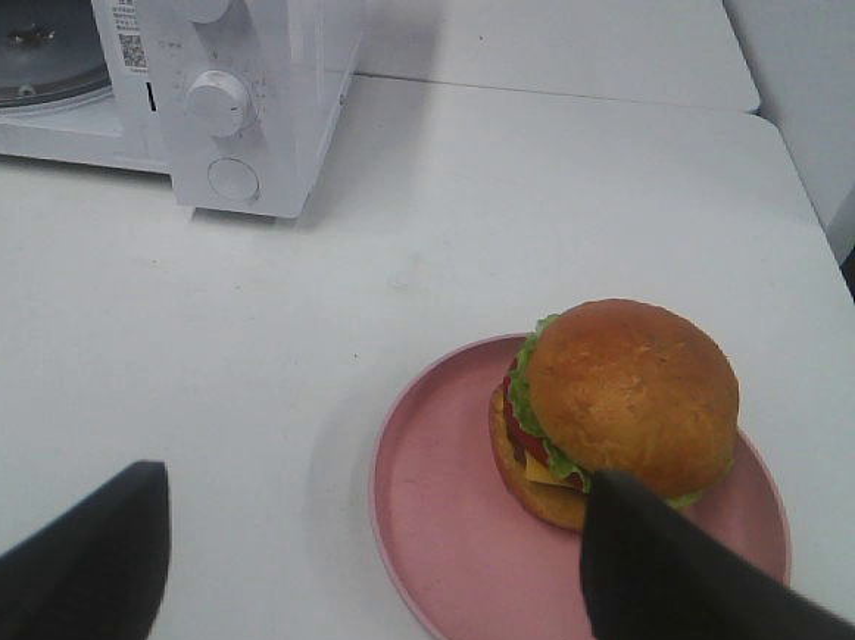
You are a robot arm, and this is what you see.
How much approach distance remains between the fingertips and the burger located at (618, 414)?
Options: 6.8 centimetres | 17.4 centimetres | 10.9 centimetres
17.4 centimetres
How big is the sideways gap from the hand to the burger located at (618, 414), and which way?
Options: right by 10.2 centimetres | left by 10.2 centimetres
right by 10.2 centimetres
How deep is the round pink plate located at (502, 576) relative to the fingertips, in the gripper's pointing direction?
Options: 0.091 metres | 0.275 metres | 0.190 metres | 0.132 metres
0.190 metres
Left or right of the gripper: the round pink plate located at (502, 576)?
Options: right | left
right
